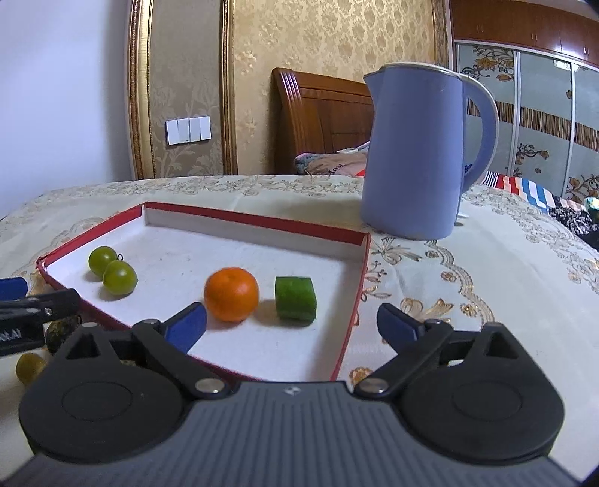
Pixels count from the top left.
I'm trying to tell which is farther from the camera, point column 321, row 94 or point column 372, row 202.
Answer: Point column 321, row 94.
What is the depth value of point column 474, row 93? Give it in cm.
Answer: 29.1 centimeters.
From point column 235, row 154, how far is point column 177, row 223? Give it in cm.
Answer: 79.7 centimeters.
